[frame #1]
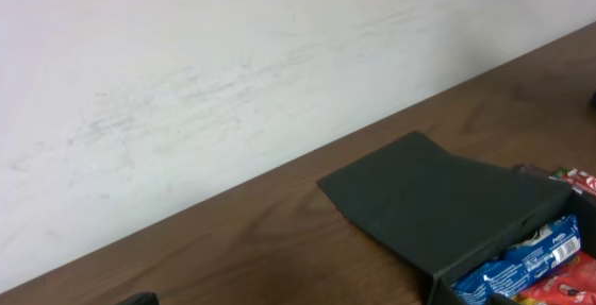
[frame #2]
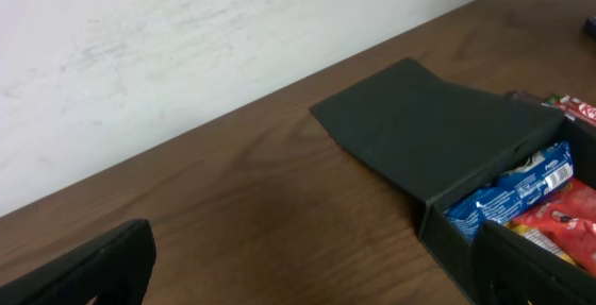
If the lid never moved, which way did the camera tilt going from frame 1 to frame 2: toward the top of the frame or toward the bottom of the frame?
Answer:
Toward the bottom of the frame.
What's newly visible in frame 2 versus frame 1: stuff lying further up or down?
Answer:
Down.
